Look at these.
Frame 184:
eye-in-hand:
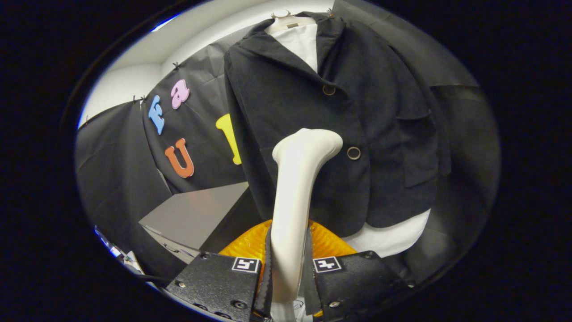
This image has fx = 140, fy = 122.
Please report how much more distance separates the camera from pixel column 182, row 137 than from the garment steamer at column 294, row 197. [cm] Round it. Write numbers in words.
Sixty-six centimetres
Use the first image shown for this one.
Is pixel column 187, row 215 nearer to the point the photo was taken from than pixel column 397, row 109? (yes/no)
No
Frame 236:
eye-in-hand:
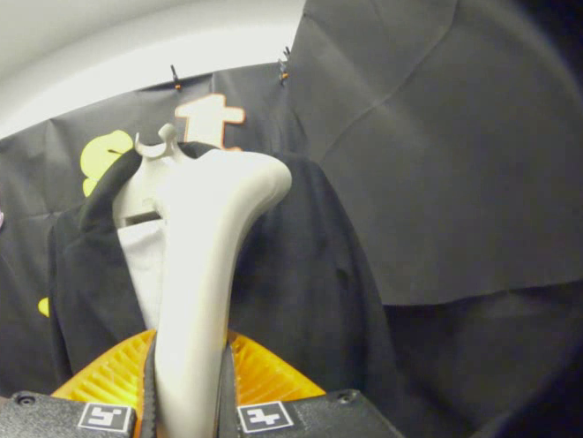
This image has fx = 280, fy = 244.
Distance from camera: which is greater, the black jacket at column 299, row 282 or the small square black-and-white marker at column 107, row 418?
The black jacket
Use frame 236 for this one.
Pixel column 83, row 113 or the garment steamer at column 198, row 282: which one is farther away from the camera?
Pixel column 83, row 113
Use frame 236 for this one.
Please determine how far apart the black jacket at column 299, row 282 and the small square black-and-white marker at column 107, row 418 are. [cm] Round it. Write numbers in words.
Twenty-two centimetres
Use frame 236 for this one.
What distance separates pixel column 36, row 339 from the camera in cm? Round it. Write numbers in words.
Fifty-three centimetres
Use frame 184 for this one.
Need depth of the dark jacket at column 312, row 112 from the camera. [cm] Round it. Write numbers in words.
Twenty-four centimetres
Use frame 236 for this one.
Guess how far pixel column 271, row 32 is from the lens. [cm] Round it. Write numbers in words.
Ninety-five centimetres
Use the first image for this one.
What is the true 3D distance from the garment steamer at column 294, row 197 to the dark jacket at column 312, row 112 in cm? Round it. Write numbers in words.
Eighteen centimetres
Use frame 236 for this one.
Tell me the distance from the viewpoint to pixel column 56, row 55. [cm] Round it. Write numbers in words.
Eighty-seven centimetres
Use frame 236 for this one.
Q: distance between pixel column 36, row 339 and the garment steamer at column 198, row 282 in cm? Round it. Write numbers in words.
Ninety-one centimetres
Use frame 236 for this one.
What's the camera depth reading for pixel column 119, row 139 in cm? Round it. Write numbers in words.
Sixty-seven centimetres
